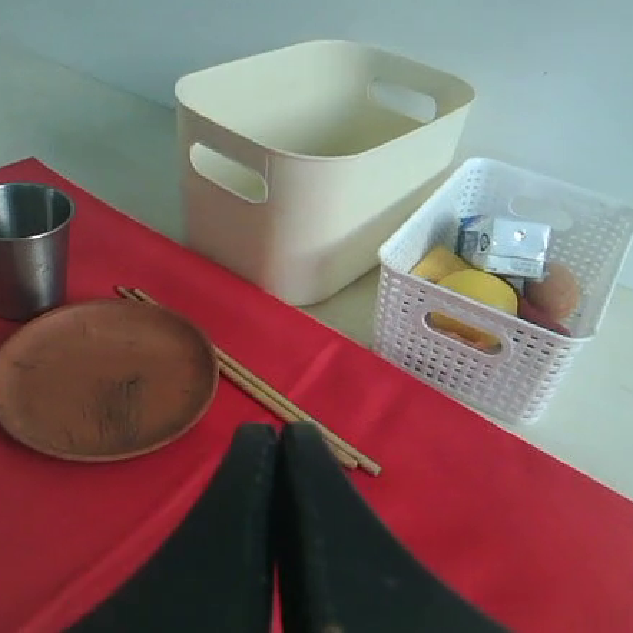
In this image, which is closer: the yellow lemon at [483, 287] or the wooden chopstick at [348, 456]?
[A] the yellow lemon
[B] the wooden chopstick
B
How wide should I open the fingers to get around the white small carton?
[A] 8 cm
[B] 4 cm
B
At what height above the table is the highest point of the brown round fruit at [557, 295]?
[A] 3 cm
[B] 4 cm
B
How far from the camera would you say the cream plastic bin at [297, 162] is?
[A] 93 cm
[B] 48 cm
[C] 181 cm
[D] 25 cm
B
